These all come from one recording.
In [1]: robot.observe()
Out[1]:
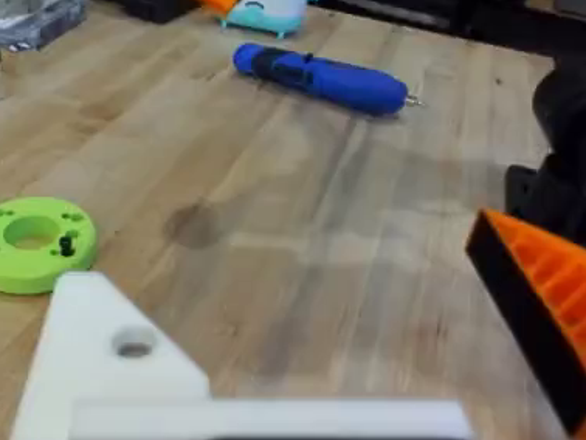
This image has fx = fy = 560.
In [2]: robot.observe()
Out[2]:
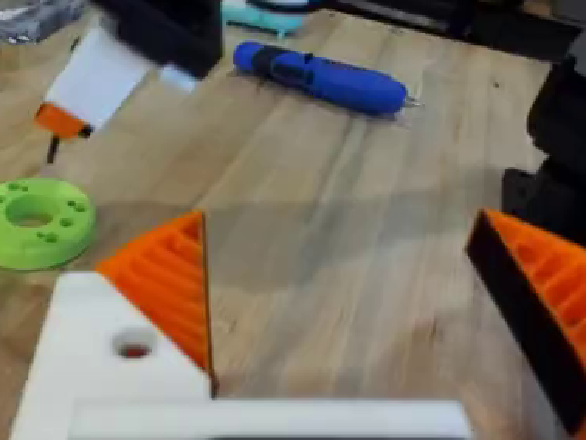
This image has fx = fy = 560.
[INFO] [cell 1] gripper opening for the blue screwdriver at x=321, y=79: 43 millimetres
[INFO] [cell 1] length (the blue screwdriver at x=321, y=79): 206 millimetres
